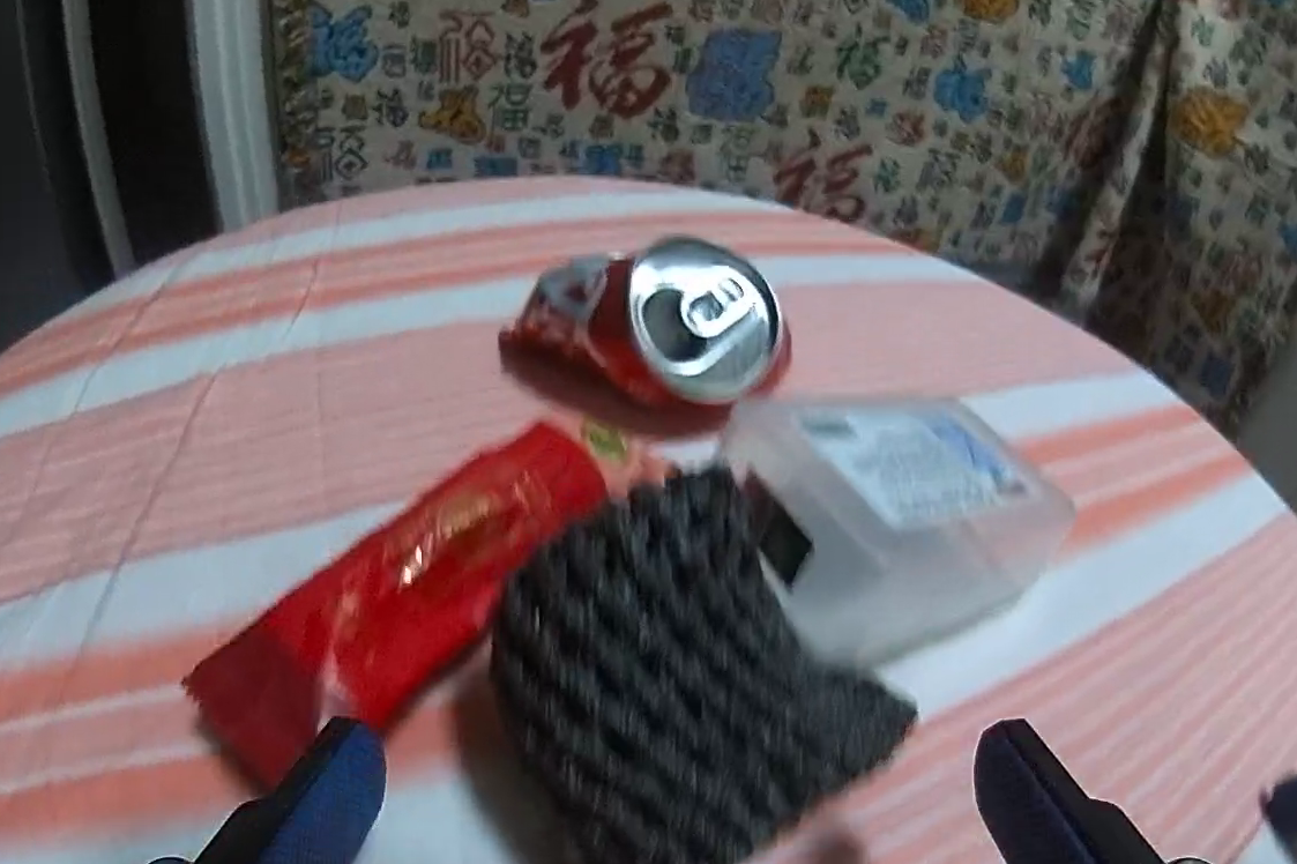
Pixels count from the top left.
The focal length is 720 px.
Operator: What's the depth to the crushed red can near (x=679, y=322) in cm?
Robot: Approx. 20.3cm
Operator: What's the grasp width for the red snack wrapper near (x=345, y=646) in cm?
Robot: Approx. 3.0cm
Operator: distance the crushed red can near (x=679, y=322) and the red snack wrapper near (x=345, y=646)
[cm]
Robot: Approx. 13.1cm
